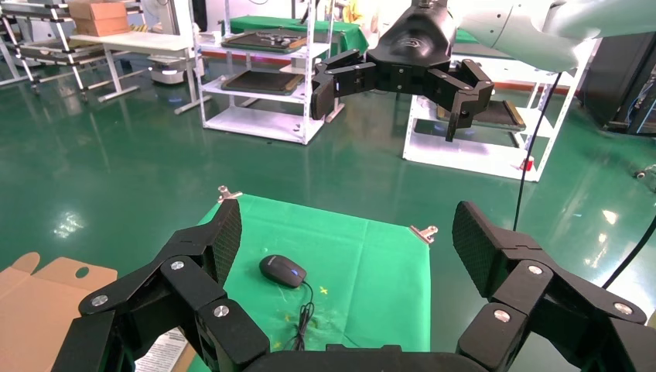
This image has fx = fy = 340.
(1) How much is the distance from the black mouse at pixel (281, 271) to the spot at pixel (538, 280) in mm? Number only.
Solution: 652
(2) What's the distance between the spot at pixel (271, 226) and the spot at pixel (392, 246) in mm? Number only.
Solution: 313
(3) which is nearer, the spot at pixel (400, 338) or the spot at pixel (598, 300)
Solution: spot at pixel (598, 300)
